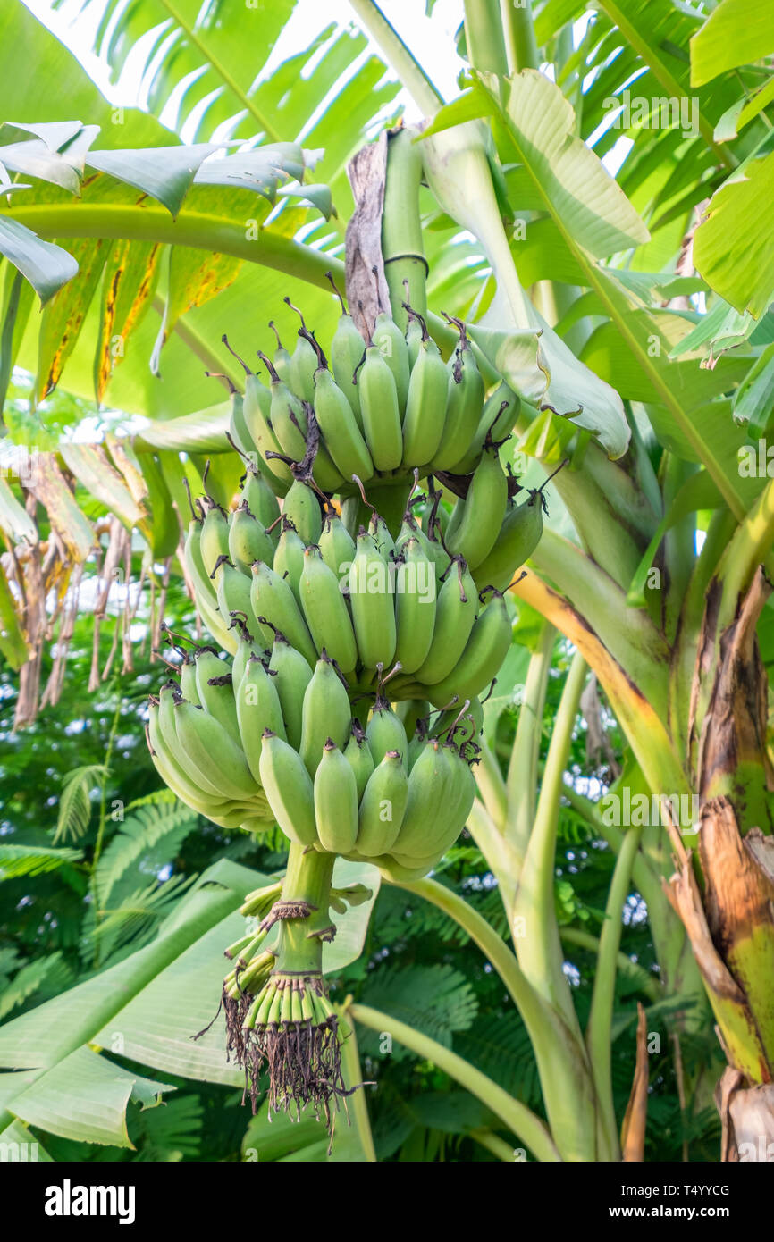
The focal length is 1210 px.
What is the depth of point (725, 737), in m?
1.38
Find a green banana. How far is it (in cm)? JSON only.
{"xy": [425, 403], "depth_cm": 103.4}
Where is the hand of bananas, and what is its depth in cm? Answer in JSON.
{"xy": [312, 755], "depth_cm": 95.4}
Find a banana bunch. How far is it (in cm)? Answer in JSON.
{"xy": [366, 583], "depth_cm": 95.6}
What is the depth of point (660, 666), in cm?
146.4
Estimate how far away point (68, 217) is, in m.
1.24
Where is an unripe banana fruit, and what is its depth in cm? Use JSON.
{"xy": [327, 611], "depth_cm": 97.6}
